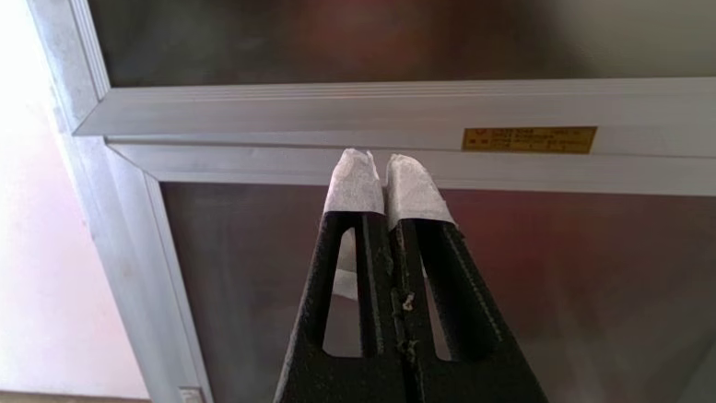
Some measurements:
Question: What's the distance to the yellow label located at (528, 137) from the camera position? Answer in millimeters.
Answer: 397 millimeters

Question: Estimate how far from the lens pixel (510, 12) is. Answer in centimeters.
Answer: 35.2 centimeters

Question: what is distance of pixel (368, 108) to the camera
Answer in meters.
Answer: 0.389 meters

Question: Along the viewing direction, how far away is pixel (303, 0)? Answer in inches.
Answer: 13.9 inches

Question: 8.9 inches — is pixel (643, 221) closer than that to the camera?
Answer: no

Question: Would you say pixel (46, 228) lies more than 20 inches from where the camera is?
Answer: yes

